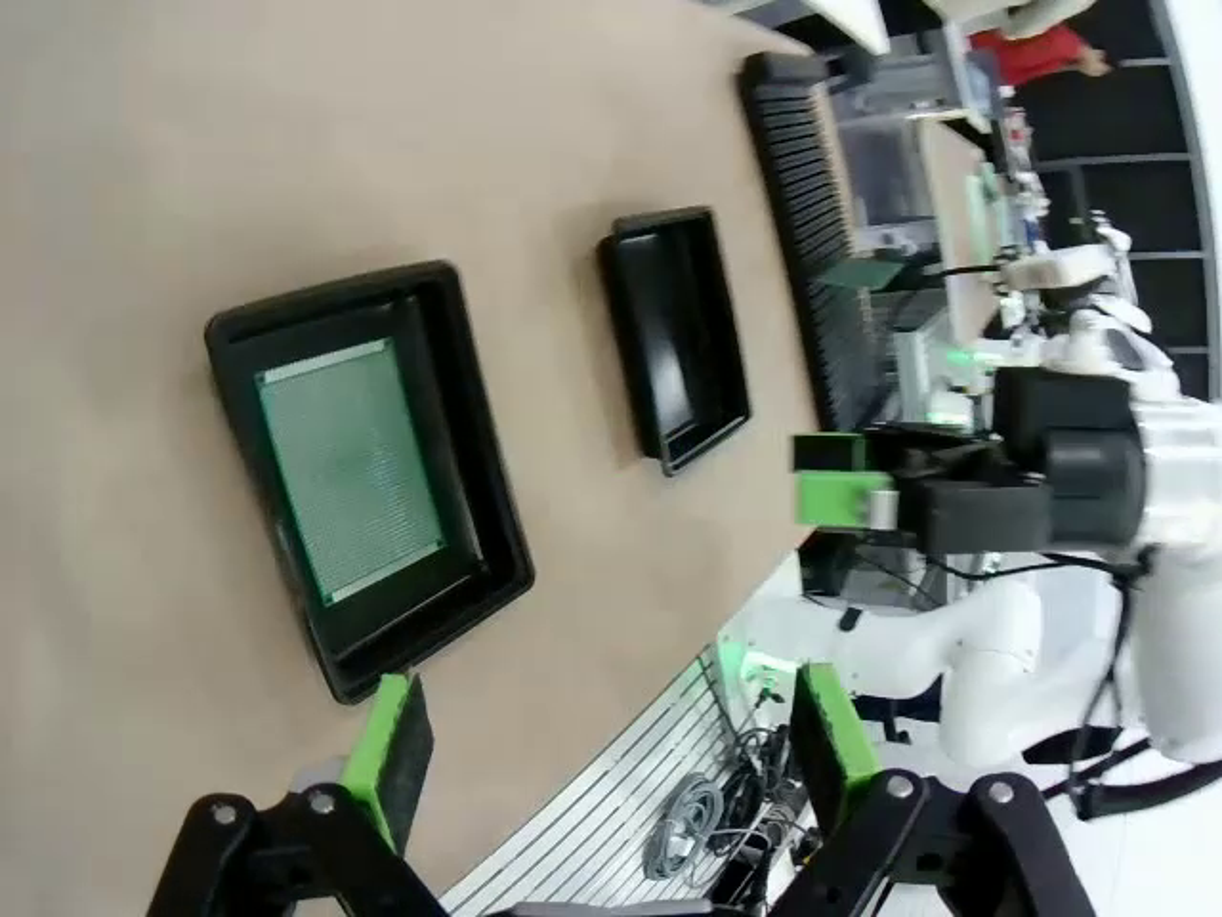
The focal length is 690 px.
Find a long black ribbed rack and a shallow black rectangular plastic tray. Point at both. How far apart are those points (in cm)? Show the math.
Long black ribbed rack: at (774, 81), depth ≈ 64.0 cm
Shallow black rectangular plastic tray: at (673, 310), depth ≈ 54.6 cm
Difference across the image ≈ 30.9 cm
Depth difference = 64.0 - 54.6 = 9.4 cm
Distance = sqrt(difference across the image^2 + depth difference^2) = sqrt(30.9^2 + 9.4^2) = 32.3 cm
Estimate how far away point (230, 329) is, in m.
0.25
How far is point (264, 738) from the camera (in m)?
0.29
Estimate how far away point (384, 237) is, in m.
0.34
